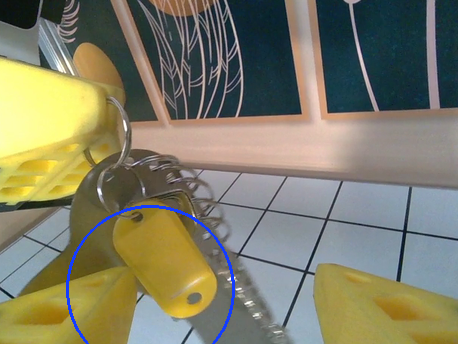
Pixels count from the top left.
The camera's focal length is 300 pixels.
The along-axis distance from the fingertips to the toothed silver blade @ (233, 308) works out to 0.9cm.
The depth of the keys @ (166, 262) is 9.3cm.
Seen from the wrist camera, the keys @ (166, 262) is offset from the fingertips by 1.8cm to the left.
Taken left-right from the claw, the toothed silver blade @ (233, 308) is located 0.4cm to the right.
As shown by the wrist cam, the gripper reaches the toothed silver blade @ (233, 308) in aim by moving down.
